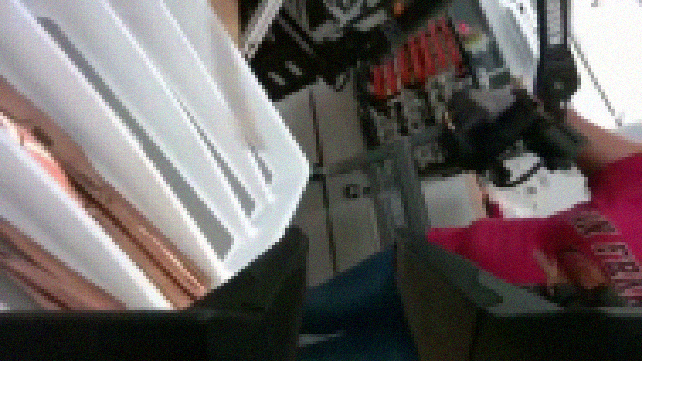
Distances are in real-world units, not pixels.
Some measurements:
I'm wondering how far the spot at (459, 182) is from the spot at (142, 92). 278 cm.
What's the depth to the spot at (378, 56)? 64 cm.
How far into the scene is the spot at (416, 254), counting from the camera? 8 cm.
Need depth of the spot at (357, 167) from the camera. 201 cm.
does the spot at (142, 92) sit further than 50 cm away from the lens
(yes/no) No.
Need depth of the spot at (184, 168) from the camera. 30 cm.
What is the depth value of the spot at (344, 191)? 253 cm.
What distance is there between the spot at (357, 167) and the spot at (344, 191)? 54 cm.
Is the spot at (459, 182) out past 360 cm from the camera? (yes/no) No.
